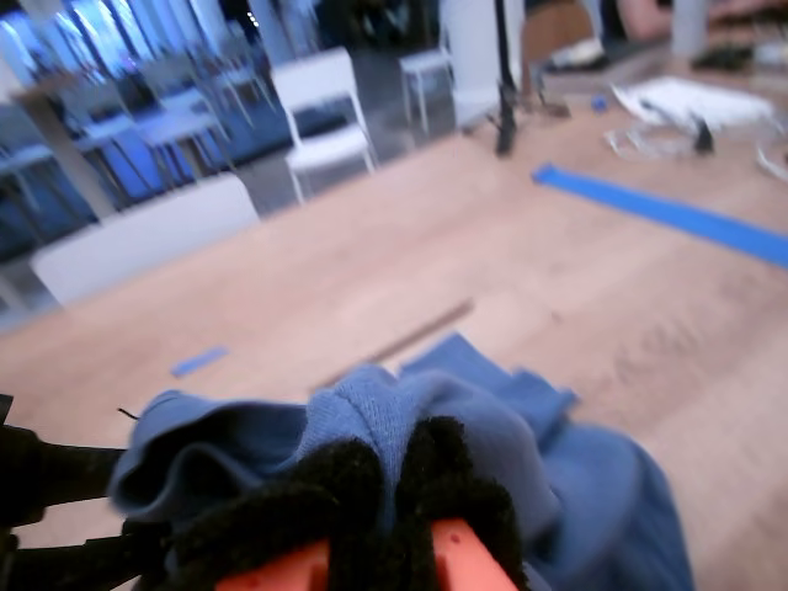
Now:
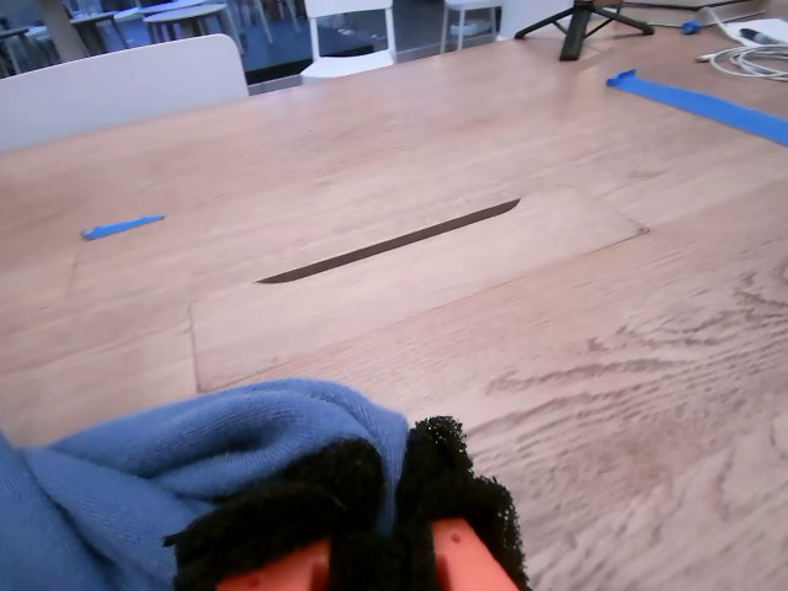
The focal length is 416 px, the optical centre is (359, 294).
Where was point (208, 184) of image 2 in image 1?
[249, 314]
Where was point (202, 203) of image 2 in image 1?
[250, 333]
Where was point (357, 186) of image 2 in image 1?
[360, 302]
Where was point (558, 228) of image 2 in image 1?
[501, 323]
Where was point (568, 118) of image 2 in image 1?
[505, 219]
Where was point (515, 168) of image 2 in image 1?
[470, 272]
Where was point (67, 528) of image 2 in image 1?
hidden
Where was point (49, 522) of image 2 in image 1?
hidden
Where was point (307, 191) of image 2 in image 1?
[325, 312]
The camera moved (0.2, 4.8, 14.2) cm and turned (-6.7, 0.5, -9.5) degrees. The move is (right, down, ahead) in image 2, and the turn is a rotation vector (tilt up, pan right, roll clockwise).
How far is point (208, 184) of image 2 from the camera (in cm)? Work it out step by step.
In image 1: (249, 314)
Lens distortion: small
Without the rotation = (249, 314) rotated by (6.7, -0.5, 9.5) degrees = (247, 247)
Parallax in y = 247 - 184 = 63 px
Pixels from centre = 247 - 294 = -47 px
Depth = (focal length · move down - pixels from centre · move ahead) / parallax = (416 · 4.8 - (-47) · 14.2) / 63 = (1996.8 - (-667.4)) / 63 = 2664.2 / 63 = 42.3 cm
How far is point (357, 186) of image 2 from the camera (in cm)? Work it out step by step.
In image 1: (360, 302)
Lens distortion: small
Without the rotation = (360, 302) rotated by (6.7, -0.5, 9.5) degrees = (359, 253)
Parallax in y = 253 - 186 = 67 px
Pixels from centre = 253 - 294 = -41 px
Depth = (focal length · move down - pixels from centre · move ahead) / parallax = (416 · 4.8 - (-41) · 14.2) / 67 = (1996.8 - (-582.2)) / 67 = 2579 / 67 = 38.5 cm
